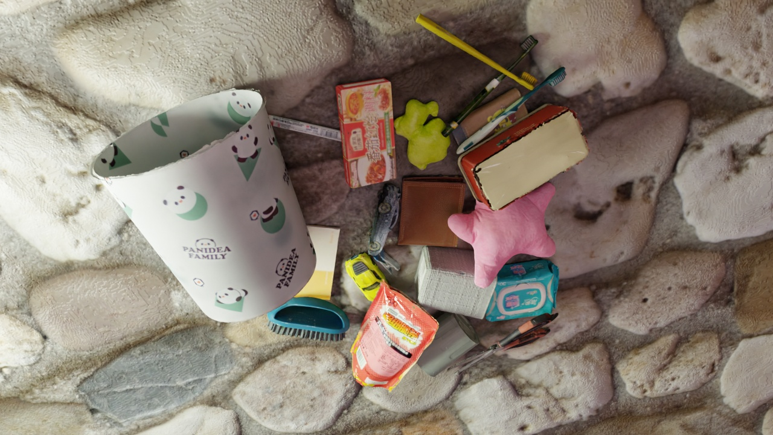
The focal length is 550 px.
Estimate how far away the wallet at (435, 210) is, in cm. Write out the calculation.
Edges: (431, 176), (431, 245)
Actual size parallel to the image plane ≈ 11.2 cm
Size in the image = 245 − 176 = 69 px
Distance from the camera = focal length × actual size ÷ size in the image = 550 × 11.2 ÷ 69 = 89.3 cm
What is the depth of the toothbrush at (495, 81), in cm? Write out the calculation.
Edges: (534, 37), (445, 136)
Actual size parallel to the image plane ≈ 19.0 cm
Size in the image = √((534 − 445)² + (136 − 37)²) = 133 px
Distance from the camera = focal length × actual size ÷ size in the image = 550 × 19.0 ÷ 133 = 78.6 cm
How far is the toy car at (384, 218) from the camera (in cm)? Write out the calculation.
Edges: (392, 183), (376, 255)
Actual size parallel to the image plane ≈ 11.7 cm
Size in the image = √((392 − 376)² + (255 − 183)²) = 74 px
Distance from the camera = focal length × actual size ÷ size in the image = 550 × 11.7 ÷ 74 = 87.0 cm
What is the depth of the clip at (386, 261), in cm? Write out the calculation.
Edges: (376, 254), (397, 273)
Actual size parallel to the image plane ≈ 4.8 cm
Size in the image = √((397 − 376)² + (273 − 254)²) = 28 px
Distance from the camera = focal length × actual size ÷ size in the image = 550 × 4.8 ÷ 28 = 94.3 cm
